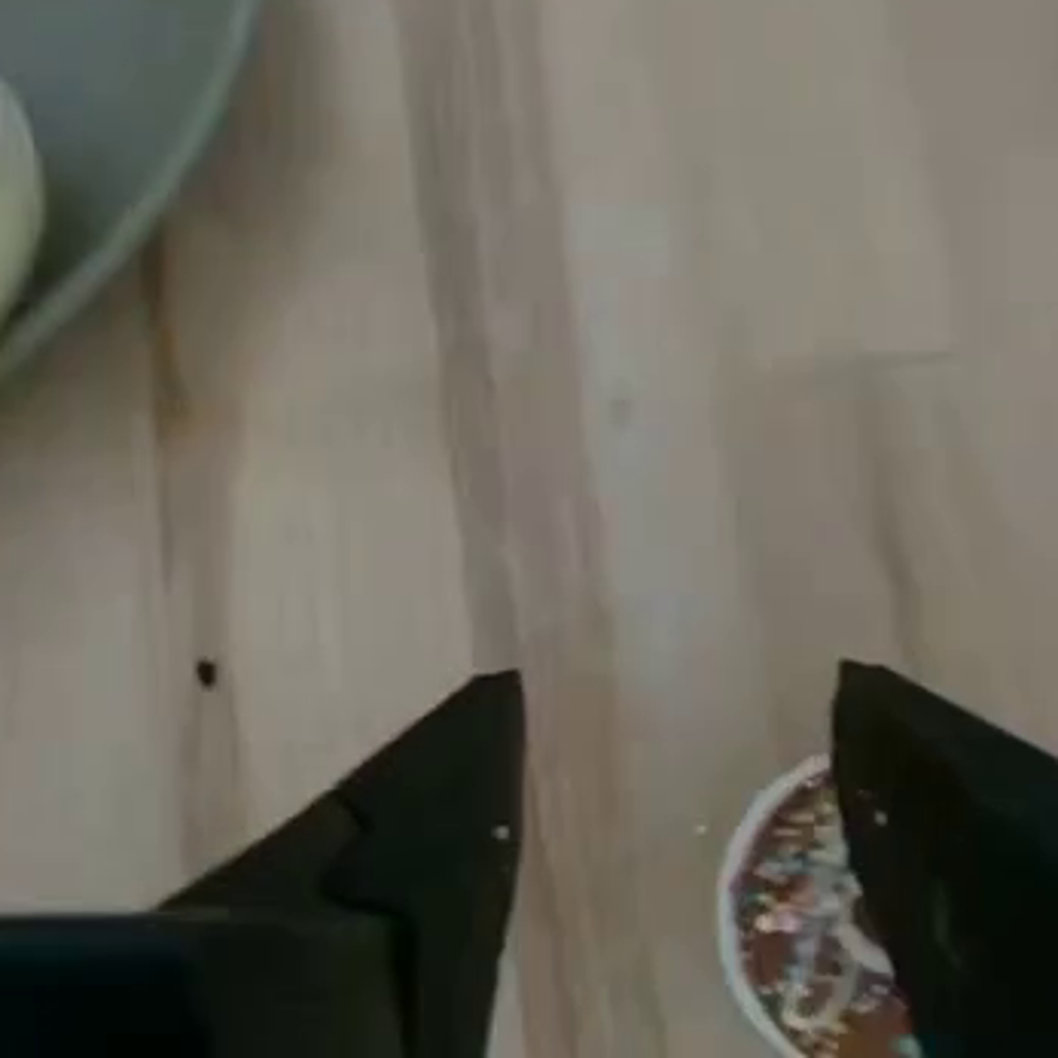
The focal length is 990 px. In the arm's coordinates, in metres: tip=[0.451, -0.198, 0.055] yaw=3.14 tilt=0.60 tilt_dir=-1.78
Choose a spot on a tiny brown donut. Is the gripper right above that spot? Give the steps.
Tiny brown donut: at (791, 913)
Going straight down, the gripper lands at: (583, 716)
Gap right in the image ≈ 0.033 m
Gap up in the image ≈ -0.033 m
Image right, in the arm's axes = (cos(yaw), sin(yaw)) = (cos(3.14), sin(3.14)) = (-1.000, 0.002)
Image up, in the arm's axes = (-sin(yaw), cos(yaw)) = (-0.002, -1.000)
Move = gap right × image right + gap up × image up = 0.033 × (-1.000, 0.002) + (-0.033) × (-0.002, -1.000) = (-0.033, 0.033) m
Goal = tip + move = (0.451, -0.198) + (-0.033, 0.033) = (0.418, -0.165) m
Distance to move = √((-0.033)² + 0.033²) = 0.047 m
Lined up (within 0.02 m)? 0.047 ≥ 0.02, so no
